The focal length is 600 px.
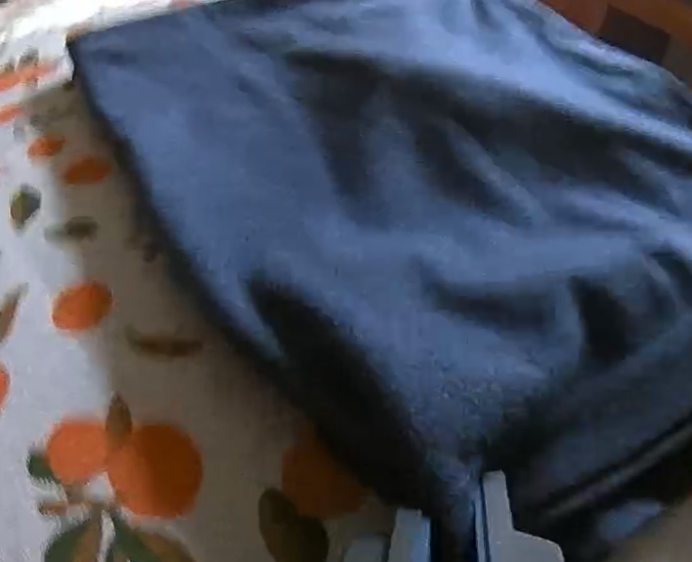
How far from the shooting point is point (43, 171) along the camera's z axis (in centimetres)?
22.7

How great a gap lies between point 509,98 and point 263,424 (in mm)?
159

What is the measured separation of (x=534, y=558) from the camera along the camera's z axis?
0.274 ft

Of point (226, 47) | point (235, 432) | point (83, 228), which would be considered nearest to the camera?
point (235, 432)

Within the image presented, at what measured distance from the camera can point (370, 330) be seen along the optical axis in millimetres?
146

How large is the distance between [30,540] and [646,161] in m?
0.24

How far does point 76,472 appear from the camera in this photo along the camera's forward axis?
5.41 inches

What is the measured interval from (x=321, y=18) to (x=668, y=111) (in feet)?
0.58

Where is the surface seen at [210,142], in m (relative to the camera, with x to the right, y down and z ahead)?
(-0.051, -0.051, 0.216)

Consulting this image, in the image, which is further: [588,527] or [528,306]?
[528,306]

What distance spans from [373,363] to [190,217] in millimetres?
82

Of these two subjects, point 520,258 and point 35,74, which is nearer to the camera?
point 520,258

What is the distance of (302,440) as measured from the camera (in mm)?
148

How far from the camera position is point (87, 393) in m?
0.15

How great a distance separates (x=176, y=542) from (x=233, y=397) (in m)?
0.04

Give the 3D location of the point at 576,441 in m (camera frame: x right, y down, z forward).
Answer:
(0.054, 0.038, 0.133)

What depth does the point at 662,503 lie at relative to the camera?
5.37 inches

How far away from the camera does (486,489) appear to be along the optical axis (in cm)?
10.5

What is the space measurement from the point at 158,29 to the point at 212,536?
252 millimetres

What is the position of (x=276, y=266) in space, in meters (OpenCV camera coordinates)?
(-0.019, -0.004, 0.168)

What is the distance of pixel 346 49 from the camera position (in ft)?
0.83

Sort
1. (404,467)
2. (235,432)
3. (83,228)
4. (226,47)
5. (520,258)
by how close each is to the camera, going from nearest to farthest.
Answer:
1. (404,467)
2. (235,432)
3. (520,258)
4. (83,228)
5. (226,47)
